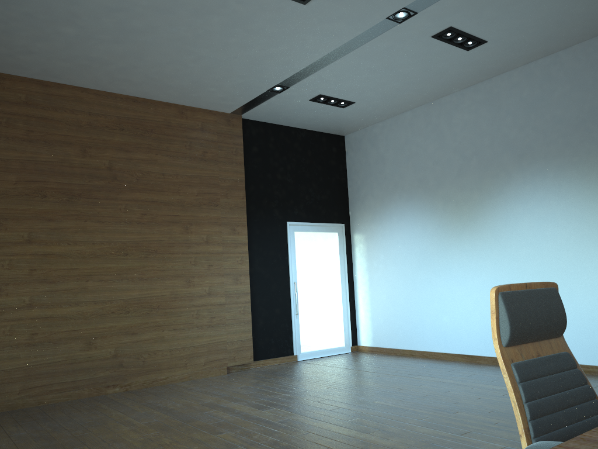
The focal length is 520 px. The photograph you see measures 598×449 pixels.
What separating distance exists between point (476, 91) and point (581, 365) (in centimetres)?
367

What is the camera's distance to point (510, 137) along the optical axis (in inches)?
257

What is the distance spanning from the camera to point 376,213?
27.6ft

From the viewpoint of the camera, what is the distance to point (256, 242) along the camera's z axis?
305 inches

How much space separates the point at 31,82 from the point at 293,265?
4280 mm

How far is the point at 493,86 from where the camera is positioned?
6718mm

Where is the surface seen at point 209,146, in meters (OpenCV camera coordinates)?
(-1.26, -1.44, 7.29)

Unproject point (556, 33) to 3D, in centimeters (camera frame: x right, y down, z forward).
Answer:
(278, -232, 557)

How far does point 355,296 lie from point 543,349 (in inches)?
275

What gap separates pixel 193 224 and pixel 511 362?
18.9 feet

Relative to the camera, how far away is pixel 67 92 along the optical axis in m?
6.20

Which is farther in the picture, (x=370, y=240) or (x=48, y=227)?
(x=370, y=240)

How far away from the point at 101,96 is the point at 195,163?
4.73 feet

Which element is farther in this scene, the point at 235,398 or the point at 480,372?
the point at 480,372

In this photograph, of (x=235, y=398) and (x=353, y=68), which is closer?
(x=235, y=398)

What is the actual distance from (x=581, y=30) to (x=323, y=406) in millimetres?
4784

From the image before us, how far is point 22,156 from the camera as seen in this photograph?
19.2 ft

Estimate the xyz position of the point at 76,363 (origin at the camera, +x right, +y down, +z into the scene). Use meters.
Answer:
(-2.57, 1.33, 5.99)

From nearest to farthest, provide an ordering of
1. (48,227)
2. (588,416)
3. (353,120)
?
(588,416), (48,227), (353,120)

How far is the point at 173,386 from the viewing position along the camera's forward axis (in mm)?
6440

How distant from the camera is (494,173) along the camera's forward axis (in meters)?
6.70

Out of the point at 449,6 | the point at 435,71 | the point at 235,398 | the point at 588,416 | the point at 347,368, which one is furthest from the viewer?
the point at 347,368

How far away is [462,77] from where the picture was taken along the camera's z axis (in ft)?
21.9
